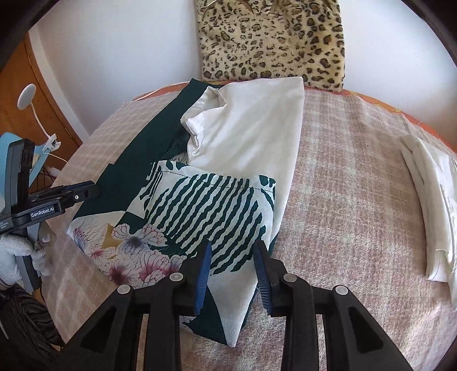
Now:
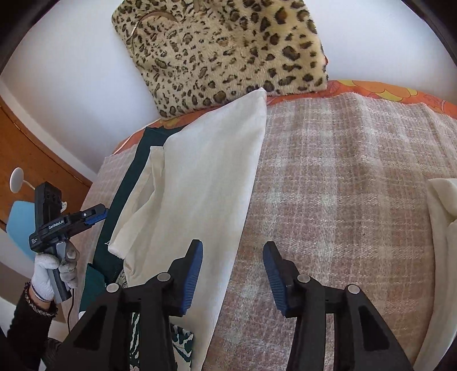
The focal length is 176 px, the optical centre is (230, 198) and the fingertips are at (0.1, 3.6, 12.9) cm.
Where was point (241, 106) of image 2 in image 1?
[288, 82]
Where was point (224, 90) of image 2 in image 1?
[271, 71]
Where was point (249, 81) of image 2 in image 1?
[291, 71]
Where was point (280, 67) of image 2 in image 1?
[315, 69]
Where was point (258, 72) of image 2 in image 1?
[300, 67]
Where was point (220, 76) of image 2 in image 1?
[271, 61]
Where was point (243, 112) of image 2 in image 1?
[290, 85]
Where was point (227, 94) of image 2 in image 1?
[272, 74]
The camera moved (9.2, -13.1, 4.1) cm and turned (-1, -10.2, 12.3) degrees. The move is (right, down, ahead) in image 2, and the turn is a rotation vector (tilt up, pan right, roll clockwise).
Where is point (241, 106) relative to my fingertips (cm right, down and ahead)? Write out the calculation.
Match in image 1: (288, 82)
Lens distortion: too large to triangulate
Depth: about 20.6 cm
Right of the camera: about 1.5 cm
Down from the camera: about -11.9 cm
From the fingertips = (right, down, depth) - fingertips = (1.5, -11.9, 20.6) - (0.1, 3.6, 12.9) = (1.4, -15.5, 7.7) cm
If I closed now, would that point be between the fingertips? no
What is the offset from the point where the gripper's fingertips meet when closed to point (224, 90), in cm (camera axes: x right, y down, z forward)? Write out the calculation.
Match in image 1: (271, 71)
Lens distortion: too large to triangulate
Depth: about 25.2 cm
Right of the camera: about -1.0 cm
Down from the camera: about -17.9 cm
From the fingertips = (right, down, depth) - fingertips = (-1.0, -17.9, 25.2) - (0.1, 3.6, 12.9) = (-1.1, -21.5, 12.3) cm
If I closed now, would that point be between the fingertips? no
